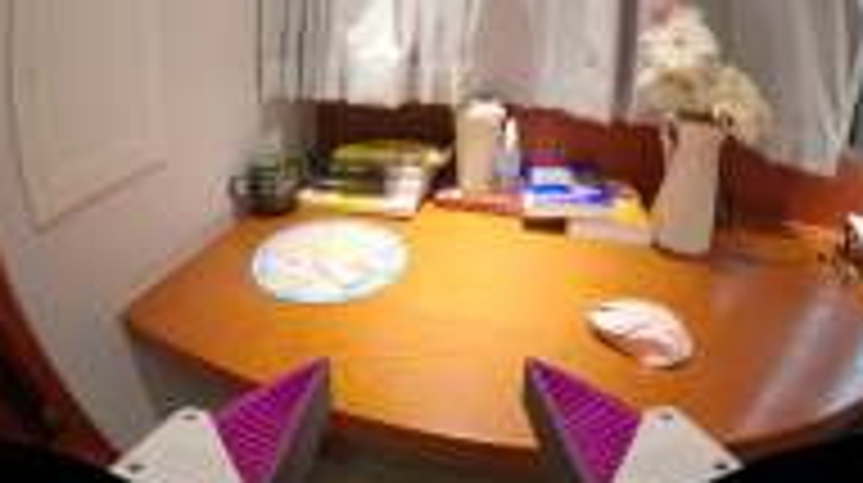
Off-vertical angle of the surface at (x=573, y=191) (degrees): 85
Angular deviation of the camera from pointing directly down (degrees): 61
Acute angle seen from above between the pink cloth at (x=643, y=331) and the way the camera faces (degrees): 44
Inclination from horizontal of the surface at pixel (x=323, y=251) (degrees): 0
